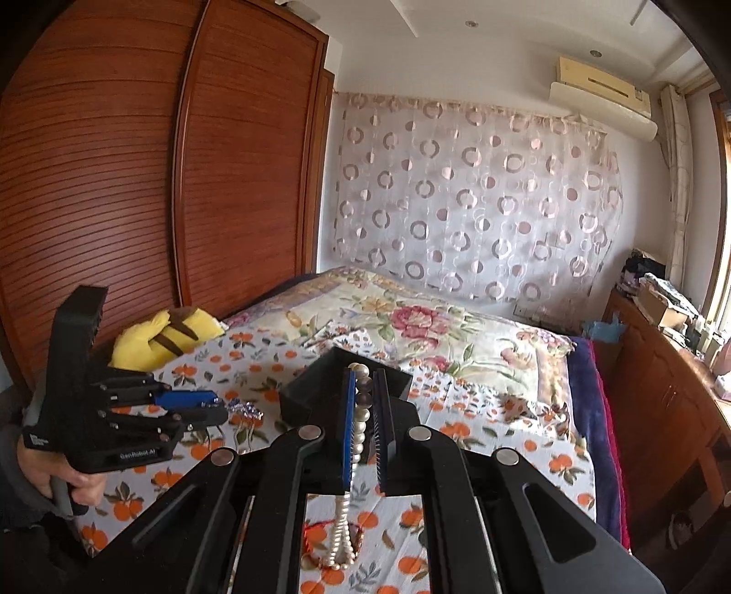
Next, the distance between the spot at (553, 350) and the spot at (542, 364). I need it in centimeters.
17.7
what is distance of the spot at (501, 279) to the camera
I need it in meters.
1.928
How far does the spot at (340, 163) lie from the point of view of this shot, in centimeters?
215.0
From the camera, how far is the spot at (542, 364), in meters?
0.972
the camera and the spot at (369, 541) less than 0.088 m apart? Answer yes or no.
no
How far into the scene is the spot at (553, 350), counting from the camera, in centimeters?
107.1
